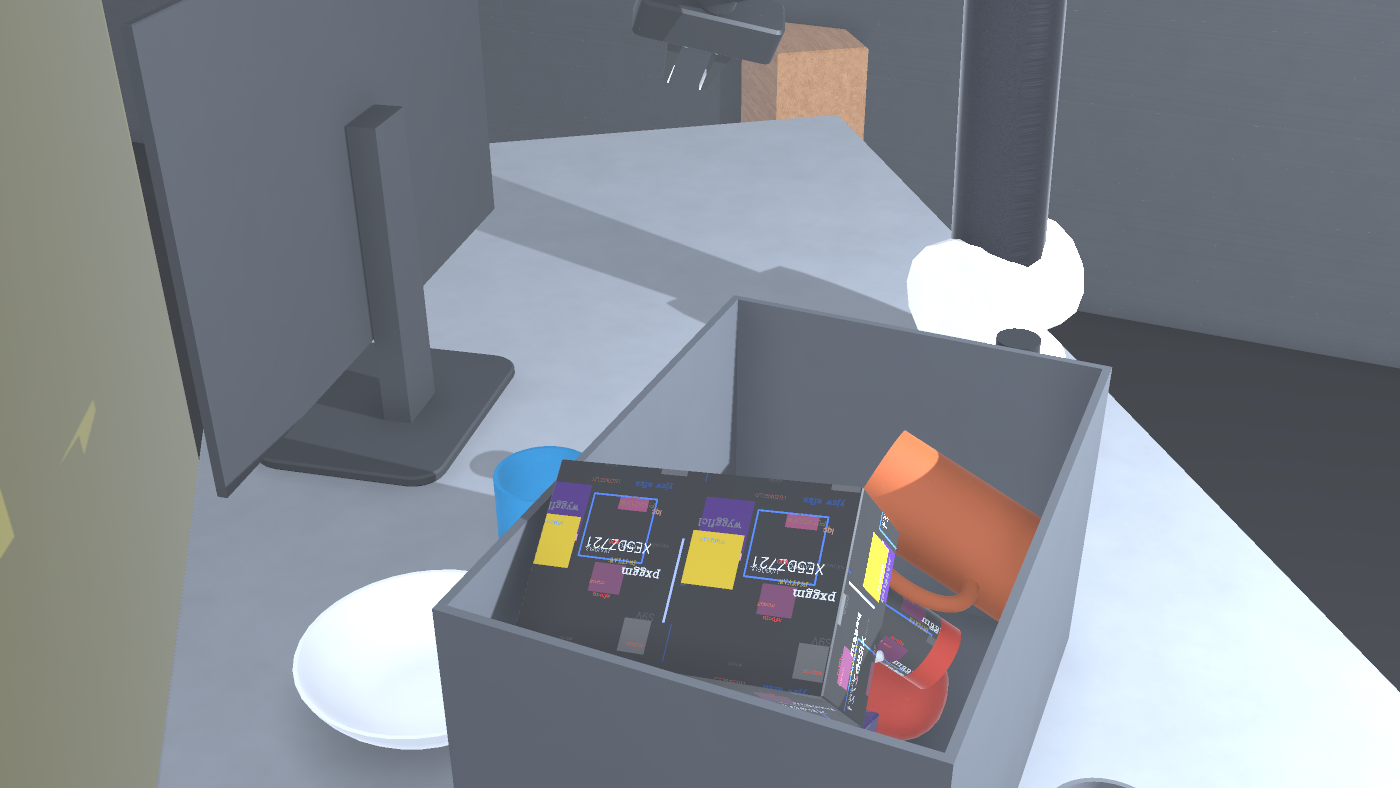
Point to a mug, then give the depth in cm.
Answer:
(951, 528), 86.3 cm

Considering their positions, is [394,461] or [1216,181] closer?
[394,461]

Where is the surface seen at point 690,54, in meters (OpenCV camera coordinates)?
(-0.023, -0.814, 3.413)

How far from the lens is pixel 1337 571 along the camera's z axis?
244.1 cm

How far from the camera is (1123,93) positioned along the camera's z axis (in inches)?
119.50

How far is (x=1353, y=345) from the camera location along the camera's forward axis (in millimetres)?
3081

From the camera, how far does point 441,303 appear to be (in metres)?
1.481

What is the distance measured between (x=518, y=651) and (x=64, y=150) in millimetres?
987

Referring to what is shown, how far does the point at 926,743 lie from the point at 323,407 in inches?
25.16

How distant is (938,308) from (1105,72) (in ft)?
6.455

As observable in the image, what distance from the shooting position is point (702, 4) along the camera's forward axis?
58.38 inches

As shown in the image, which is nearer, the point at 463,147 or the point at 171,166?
the point at 171,166

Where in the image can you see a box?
(719, 579)

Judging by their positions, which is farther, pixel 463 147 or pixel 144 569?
pixel 144 569

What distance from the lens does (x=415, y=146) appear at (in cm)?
126.1

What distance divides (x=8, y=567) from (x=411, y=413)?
34.2cm

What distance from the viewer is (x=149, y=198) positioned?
12.872 feet

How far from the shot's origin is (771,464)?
3.420 ft

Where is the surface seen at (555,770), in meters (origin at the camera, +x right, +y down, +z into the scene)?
(-0.072, 0.188, 0.712)
